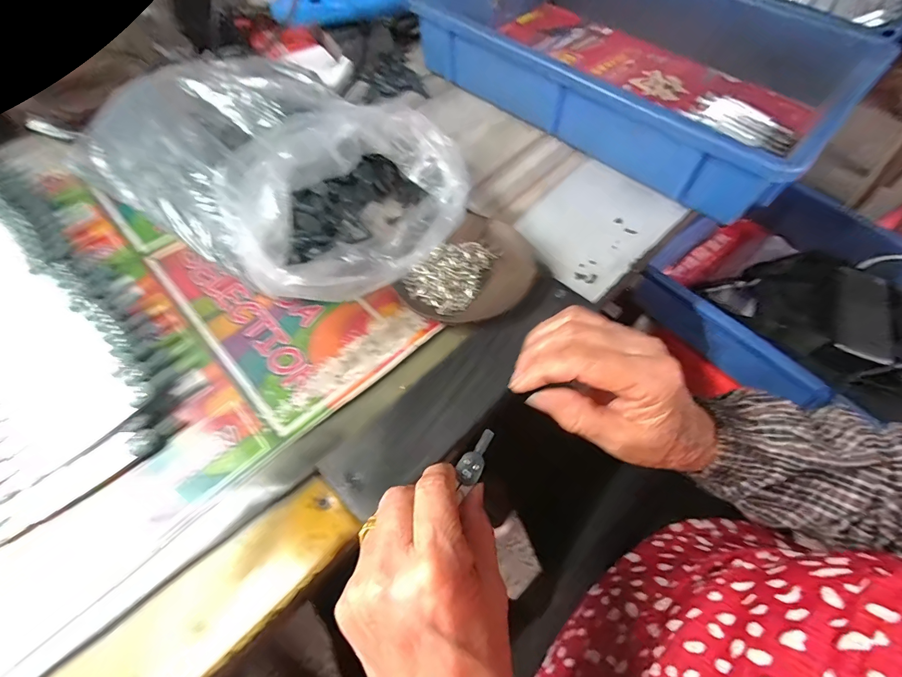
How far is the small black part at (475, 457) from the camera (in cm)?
24.0
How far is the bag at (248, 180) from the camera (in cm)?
35.6
